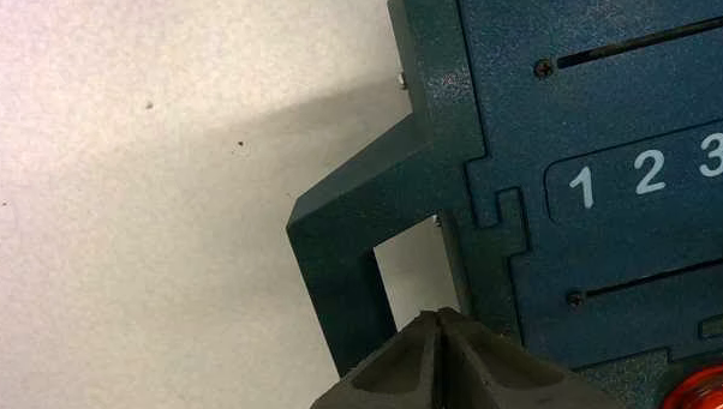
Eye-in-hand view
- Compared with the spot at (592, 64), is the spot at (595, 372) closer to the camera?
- no
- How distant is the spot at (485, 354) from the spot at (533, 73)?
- Just about 0.058 m.
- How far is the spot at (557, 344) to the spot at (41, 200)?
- Roughly 0.193 m.
